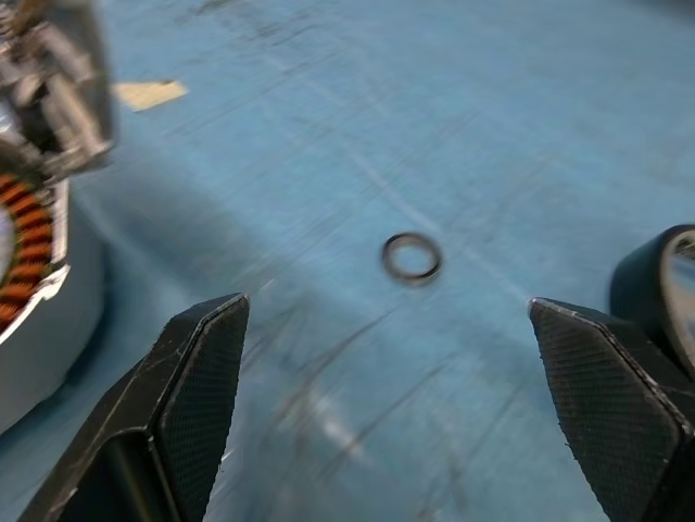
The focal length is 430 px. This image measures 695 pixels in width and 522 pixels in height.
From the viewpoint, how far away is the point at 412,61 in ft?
0.708

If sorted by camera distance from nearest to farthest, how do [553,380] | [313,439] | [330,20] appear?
[553,380] < [313,439] < [330,20]

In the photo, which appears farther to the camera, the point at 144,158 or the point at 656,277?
the point at 144,158

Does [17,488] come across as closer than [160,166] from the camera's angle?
Yes

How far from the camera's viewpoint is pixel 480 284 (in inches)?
5.67

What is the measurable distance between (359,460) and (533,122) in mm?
164

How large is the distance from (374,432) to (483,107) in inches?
6.09

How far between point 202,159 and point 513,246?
0.123m

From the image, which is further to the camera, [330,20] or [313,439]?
[330,20]

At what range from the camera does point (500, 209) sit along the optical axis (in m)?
0.163

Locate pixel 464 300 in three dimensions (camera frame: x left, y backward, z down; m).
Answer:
(-0.040, -0.140, 0.012)

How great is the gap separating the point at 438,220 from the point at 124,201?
115mm

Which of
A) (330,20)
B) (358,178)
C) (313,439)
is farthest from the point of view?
(330,20)

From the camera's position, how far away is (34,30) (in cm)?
9.2

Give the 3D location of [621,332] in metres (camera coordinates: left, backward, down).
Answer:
(-0.050, -0.076, 0.012)

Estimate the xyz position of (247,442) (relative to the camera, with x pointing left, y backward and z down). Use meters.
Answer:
(0.025, -0.112, 0.047)

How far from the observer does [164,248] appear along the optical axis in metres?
0.144

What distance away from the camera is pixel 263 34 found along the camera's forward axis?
0.739 ft

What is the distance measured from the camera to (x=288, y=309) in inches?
5.30

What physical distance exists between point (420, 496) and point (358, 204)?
97 millimetres

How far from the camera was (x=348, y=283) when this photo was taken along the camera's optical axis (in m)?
0.141

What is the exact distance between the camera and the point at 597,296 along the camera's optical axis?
14.3 cm
